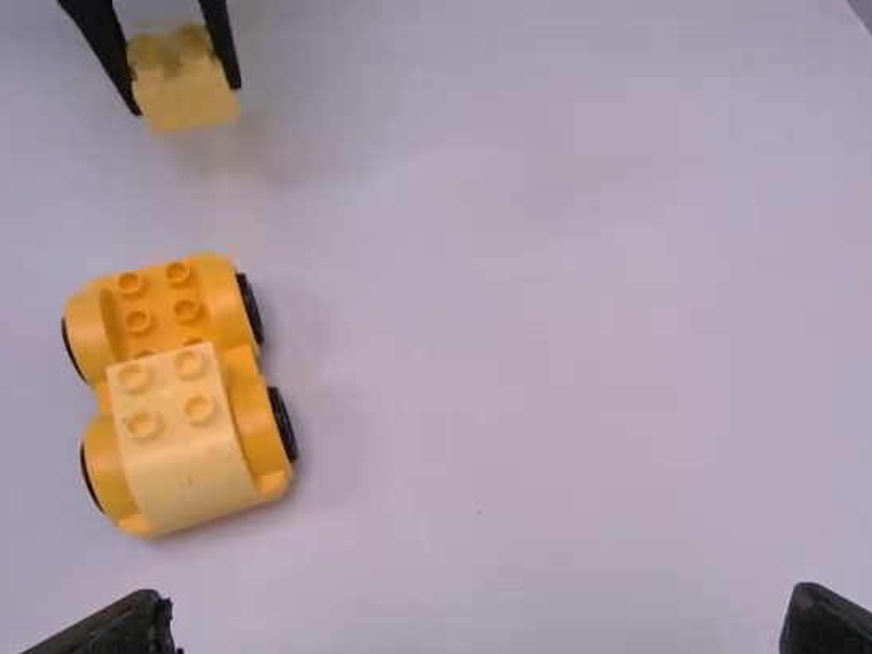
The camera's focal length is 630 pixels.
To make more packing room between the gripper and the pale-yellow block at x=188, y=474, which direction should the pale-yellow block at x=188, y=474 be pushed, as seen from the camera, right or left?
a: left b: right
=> a
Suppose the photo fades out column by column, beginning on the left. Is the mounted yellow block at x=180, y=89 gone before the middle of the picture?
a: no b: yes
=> b
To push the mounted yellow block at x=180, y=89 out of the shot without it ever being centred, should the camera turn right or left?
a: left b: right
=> b
